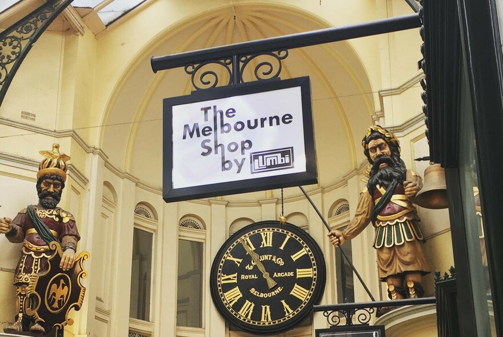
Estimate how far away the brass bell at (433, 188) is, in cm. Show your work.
Opposite edges: (431, 162), (431, 209)
Actual span ≈ 38.0 cm
Span in the image = 209 − 162 = 47 px
Focal length ≈ 750 px
Distance = focal length × actual span / span in the image = 750 × 38.0 / 47 = 606.4 cm
